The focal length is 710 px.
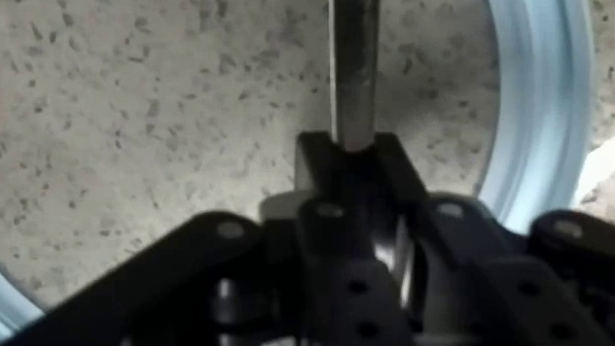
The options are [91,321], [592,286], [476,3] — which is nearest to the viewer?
[91,321]

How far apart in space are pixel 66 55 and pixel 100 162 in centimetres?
3.1

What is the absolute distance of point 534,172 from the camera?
0.186 metres

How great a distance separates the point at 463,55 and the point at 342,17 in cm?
4.8

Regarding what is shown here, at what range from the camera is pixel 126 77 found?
0.608 feet

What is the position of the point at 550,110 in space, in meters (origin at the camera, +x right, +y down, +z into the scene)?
(0.059, -0.016, 0.182)

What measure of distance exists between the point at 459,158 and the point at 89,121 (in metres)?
0.098

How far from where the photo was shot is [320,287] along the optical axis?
0.334ft

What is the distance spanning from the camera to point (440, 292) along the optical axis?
0.427ft

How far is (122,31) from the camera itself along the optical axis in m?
0.182

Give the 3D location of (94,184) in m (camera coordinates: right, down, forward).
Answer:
(-0.059, 0.003, 0.193)

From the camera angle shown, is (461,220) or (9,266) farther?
(9,266)

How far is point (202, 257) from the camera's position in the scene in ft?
0.374

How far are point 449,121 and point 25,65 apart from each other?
0.113 m

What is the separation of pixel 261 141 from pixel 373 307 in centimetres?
9.7

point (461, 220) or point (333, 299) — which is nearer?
point (333, 299)

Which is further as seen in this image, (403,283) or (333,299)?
(403,283)

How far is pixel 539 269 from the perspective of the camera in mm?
110

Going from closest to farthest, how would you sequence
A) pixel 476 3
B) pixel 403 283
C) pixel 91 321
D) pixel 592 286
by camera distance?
pixel 91 321 < pixel 592 286 < pixel 403 283 < pixel 476 3

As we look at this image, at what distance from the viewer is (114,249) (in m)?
0.197

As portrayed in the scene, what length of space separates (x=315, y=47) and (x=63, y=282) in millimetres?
97

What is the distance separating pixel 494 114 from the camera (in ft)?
0.612

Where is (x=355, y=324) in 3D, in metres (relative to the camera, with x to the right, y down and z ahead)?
(0.006, 0.019, 0.095)
